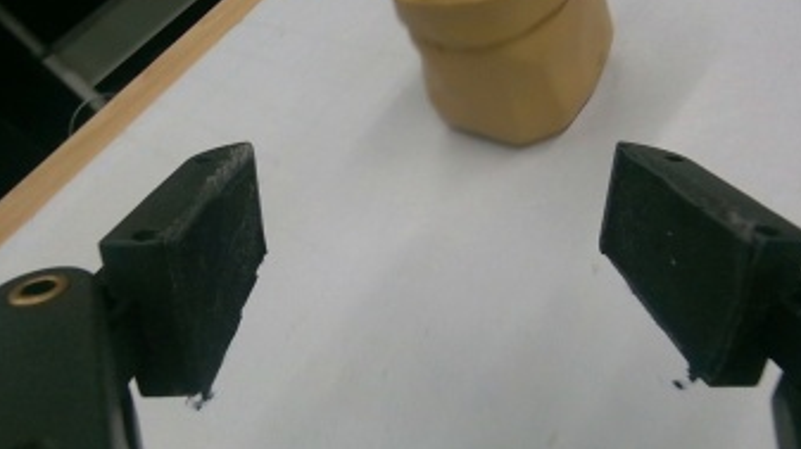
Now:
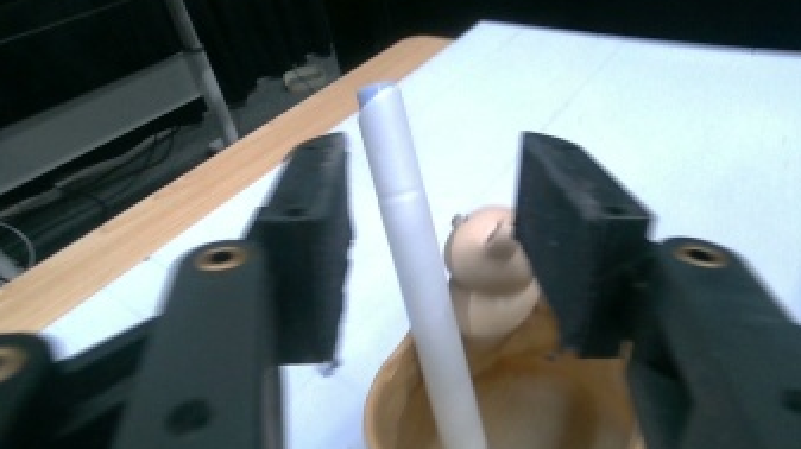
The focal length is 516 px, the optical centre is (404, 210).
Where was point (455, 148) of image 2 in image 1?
out of view
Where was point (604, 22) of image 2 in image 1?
out of view
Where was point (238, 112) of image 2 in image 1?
out of view
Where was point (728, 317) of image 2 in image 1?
on the gripper
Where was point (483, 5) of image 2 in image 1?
out of view
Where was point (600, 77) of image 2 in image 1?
out of view
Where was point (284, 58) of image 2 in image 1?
out of view
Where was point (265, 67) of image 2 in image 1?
out of view
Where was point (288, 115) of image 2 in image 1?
out of view
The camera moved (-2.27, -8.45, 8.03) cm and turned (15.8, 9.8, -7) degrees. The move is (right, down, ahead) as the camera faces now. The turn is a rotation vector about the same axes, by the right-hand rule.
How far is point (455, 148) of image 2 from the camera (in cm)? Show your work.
In image 1: out of view, so can't triangulate
Depth ≈ 36.1 cm
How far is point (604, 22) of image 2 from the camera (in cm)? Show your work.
In image 1: out of view, so can't triangulate
Depth ≈ 93.5 cm
